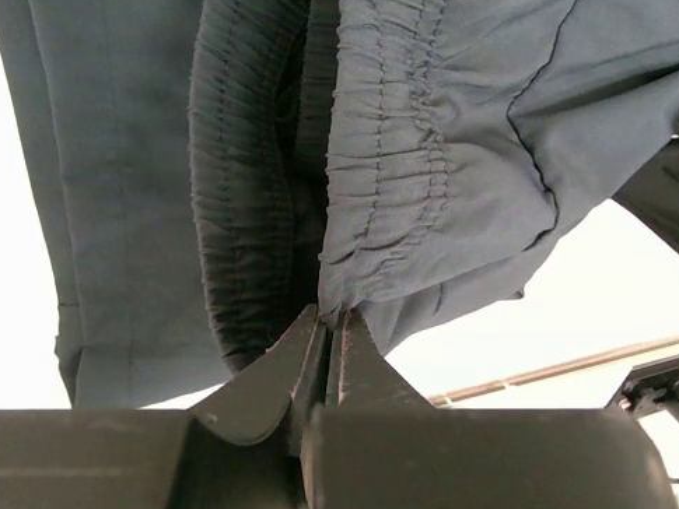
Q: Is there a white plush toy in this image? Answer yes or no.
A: No.
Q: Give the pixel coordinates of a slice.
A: I can't spot any slice.
Q: the shorts at 448,99 or pixel 332,376 nearer to camera
A: Pixel 332,376 is closest.
